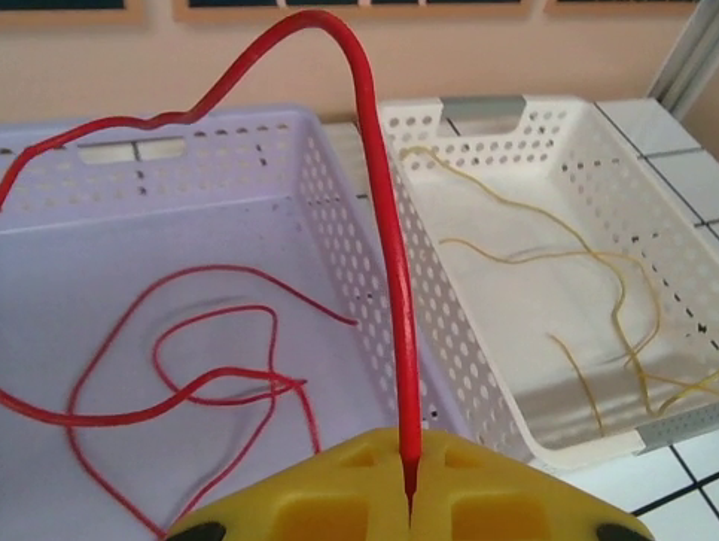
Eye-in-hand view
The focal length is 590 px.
farther from camera: the point at 304,386 than the point at 550,140? Return a boolean. Answer: False
The point at 441,292 is how far from the camera? Answer: 36.0 cm
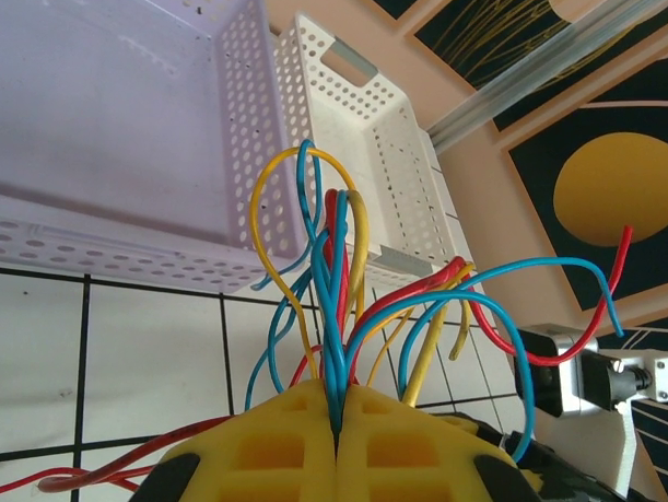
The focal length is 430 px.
farther from camera: the point at 39,234 than the point at 14,66? Return a boolean. Answer: False
The point at 343,161 is how far from the camera? Answer: 56.5 cm
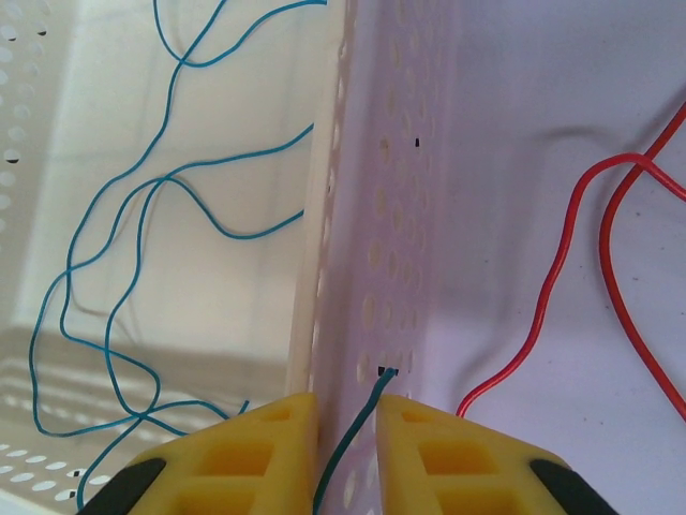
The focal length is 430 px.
farther from camera: the point at 358,278 than the point at 540,397? Return a boolean. Answer: False
The point at 200,289 is how far from the camera? Answer: 21.2 cm
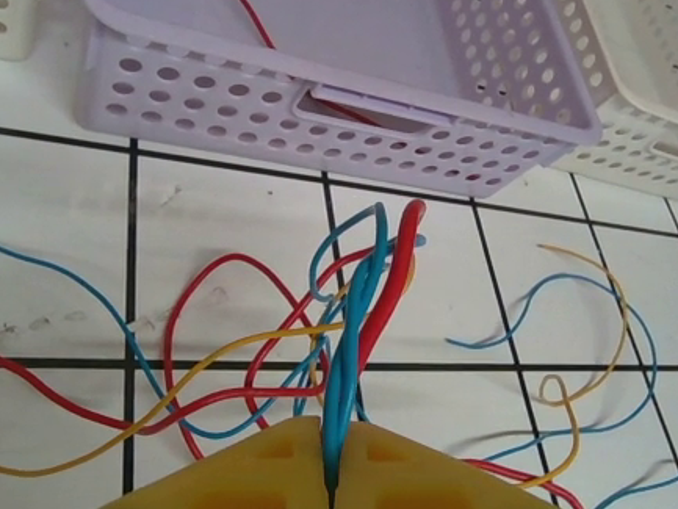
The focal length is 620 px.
farther from camera: the point at 523,362 than the point at 88,169? Return a boolean. Answer: True
The point at 154,475 is how far from the camera? Answer: 22.5 cm
